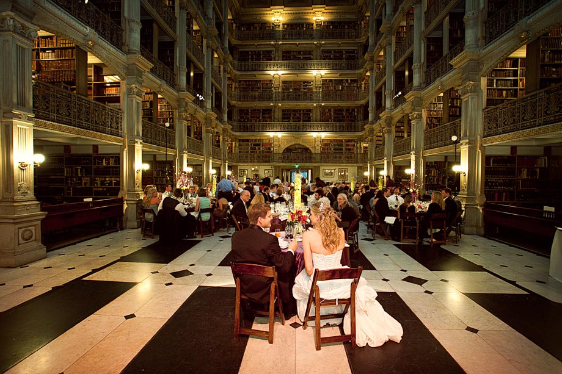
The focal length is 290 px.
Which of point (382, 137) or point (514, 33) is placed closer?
point (514, 33)

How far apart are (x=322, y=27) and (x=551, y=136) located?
2098cm

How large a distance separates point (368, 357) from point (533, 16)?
8.35 metres

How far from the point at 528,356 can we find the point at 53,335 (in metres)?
4.60

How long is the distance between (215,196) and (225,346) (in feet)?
26.0

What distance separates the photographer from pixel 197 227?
26.9 ft

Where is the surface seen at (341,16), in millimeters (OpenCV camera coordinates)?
(4872, -13801, 23391)

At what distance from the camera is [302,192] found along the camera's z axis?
40.7ft

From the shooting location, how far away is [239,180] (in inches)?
955

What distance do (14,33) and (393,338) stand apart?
7.44 m

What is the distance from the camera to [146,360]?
256 centimetres

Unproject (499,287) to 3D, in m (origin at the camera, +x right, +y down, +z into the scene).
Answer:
(3.25, 1.50, 4.30)

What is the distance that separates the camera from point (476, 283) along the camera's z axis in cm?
449

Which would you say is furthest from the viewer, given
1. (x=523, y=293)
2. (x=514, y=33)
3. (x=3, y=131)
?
(x=514, y=33)

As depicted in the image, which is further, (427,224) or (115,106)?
(115,106)

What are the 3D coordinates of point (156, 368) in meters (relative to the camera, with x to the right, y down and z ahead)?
(-1.05, 1.54, 2.45)

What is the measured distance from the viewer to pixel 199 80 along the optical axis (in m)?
17.1

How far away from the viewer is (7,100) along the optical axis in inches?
198

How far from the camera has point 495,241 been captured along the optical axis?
7.36m

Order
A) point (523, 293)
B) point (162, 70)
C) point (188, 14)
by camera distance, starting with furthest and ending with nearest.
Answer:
point (188, 14) → point (162, 70) → point (523, 293)

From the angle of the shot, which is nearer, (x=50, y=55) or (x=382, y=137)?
(x=50, y=55)

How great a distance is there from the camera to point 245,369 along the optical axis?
245cm

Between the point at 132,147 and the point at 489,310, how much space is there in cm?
945
